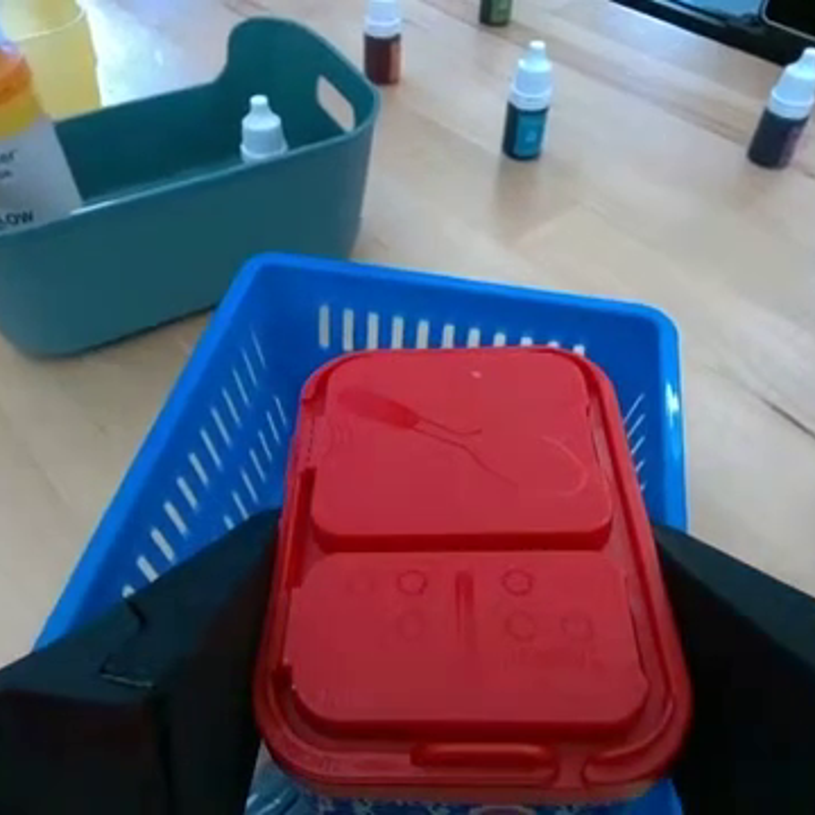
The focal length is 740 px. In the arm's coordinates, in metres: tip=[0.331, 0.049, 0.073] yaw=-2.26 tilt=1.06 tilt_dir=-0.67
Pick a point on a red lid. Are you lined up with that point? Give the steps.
Red lid: pixel (462, 555)
Going straight down, the gripper lands at: (448, 542)
Error right in the image ≈ 0.000 m
Error up in the image ≈ -0.013 m
Image right, in the arm's axes = (cos(yaw), sin(yaw)) = (cos(-2.26), sin(-2.26)) = (-0.636, -0.772)
Image up, in the arm's axes = (-sin(yaw), cos(yaw)) = (0.772, -0.636)
Move = error right × image right + error up × image up = 0.000 × (-0.636, -0.772) + (-0.013) × (0.772, -0.636) = (-0.010, 0.008) m
Goal = tip + move = (0.331, 0.049) + (-0.010, 0.008) = (0.321, 0.057) m
Distance to move = √((-0.010)² + 0.008²) = 0.013 m
Lined up (within 0.02 m)? 0.013 < 0.02, so yes
